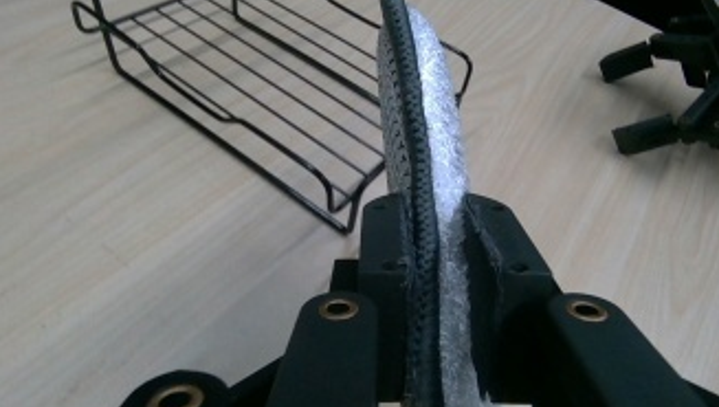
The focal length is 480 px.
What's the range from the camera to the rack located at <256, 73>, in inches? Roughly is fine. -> Roughly 14 in.
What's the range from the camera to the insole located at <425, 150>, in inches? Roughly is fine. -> Roughly 4 in.
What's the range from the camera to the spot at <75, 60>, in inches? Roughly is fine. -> Roughly 13 in.
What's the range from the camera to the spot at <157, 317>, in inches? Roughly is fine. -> Roughly 9 in.
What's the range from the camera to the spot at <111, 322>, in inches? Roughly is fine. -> Roughly 9 in.
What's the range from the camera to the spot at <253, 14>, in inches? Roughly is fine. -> Roughly 16 in.
